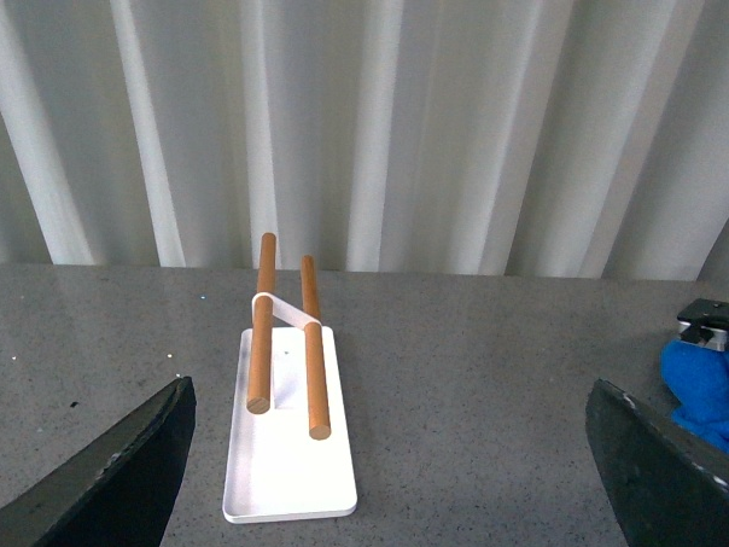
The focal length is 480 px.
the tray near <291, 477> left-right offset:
Left: 0.053 metres.
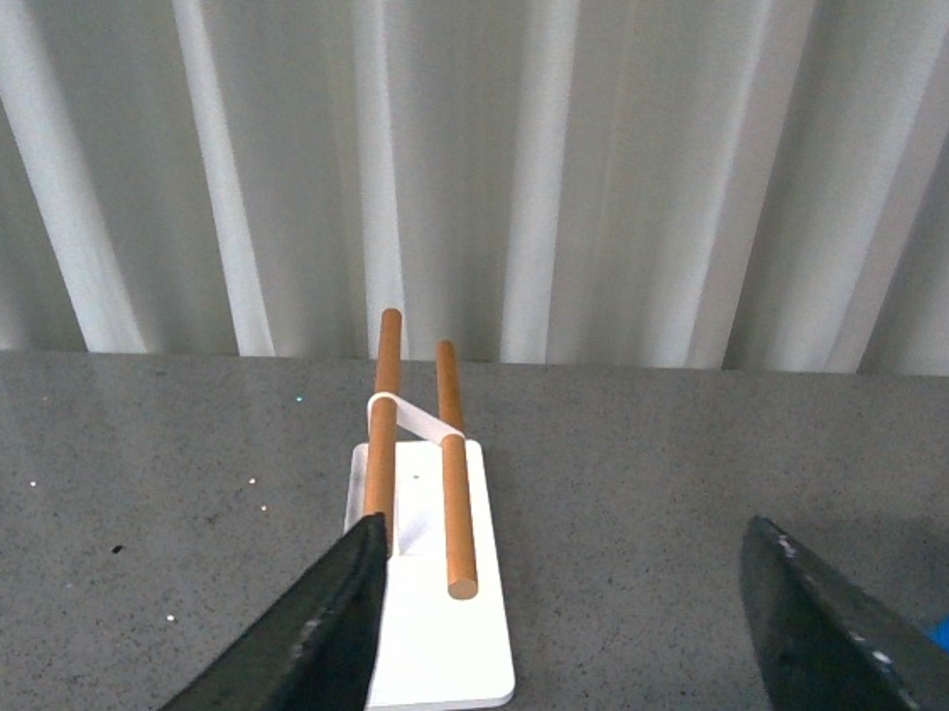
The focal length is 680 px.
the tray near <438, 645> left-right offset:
Left: 0.045 metres.
